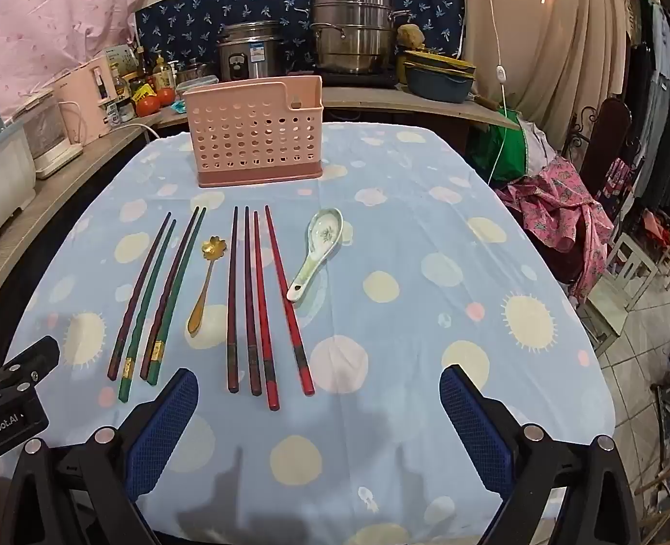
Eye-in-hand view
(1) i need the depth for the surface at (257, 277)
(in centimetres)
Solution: Approx. 27.6 centimetres.
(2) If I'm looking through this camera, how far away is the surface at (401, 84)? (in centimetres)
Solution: Approx. 93.1 centimetres.
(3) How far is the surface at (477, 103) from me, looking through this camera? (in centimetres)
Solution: Approx. 85.0 centimetres.
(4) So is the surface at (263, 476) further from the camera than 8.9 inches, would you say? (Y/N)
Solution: N.
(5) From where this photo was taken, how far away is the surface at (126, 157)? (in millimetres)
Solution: Approx. 549 millimetres.
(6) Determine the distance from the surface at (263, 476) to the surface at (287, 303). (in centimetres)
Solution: Approx. 14.3 centimetres.
